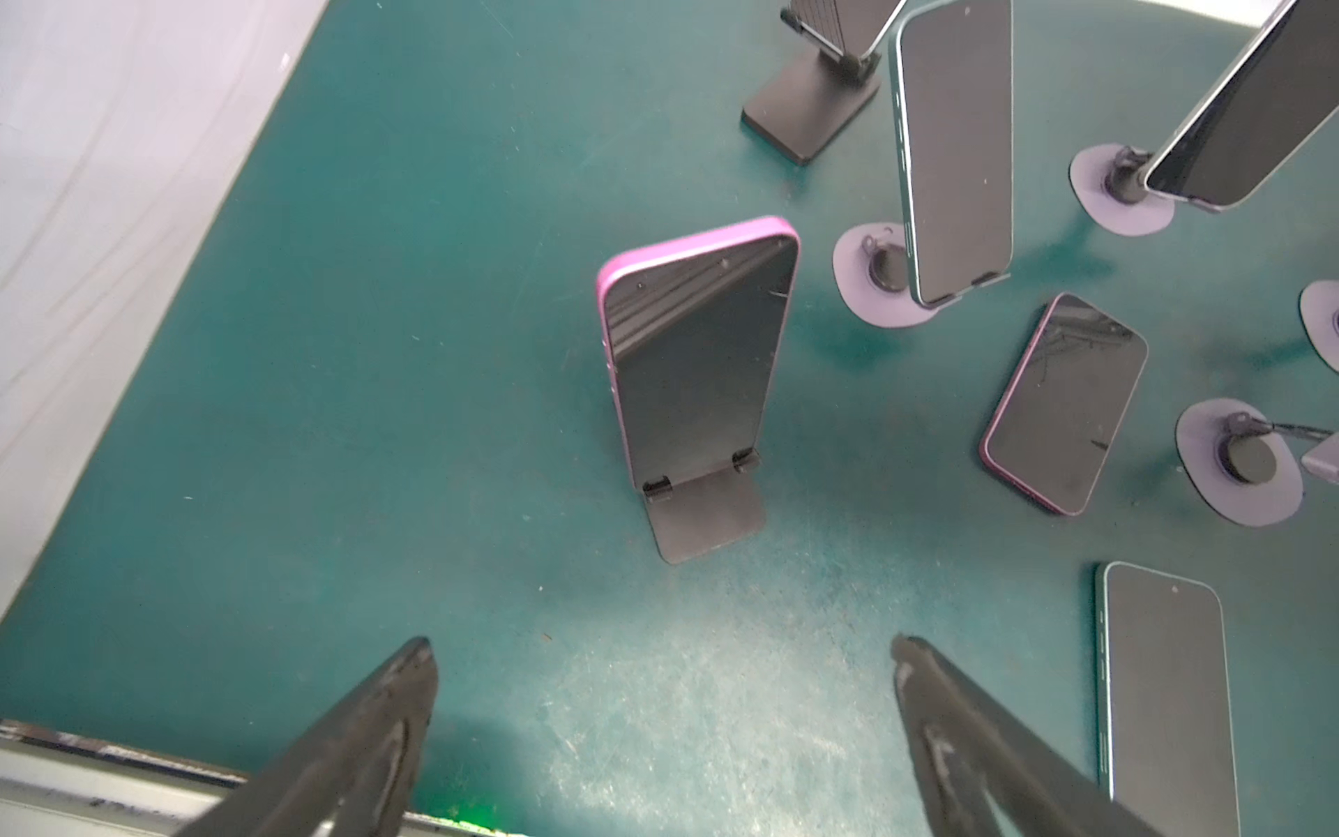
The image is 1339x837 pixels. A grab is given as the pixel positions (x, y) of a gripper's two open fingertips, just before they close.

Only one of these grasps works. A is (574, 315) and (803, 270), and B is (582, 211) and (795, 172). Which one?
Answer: A

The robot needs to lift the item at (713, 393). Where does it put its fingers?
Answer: [[586, 345], [804, 291]]

